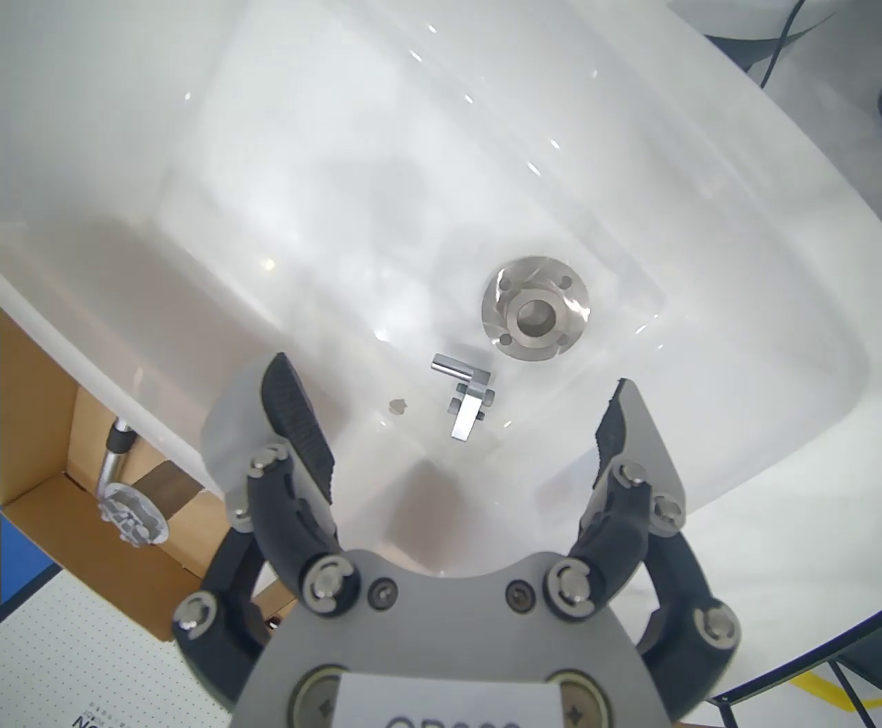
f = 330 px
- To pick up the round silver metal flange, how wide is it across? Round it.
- That'd be about 2 in.
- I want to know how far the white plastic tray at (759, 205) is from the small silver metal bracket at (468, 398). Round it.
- Around 7 in.
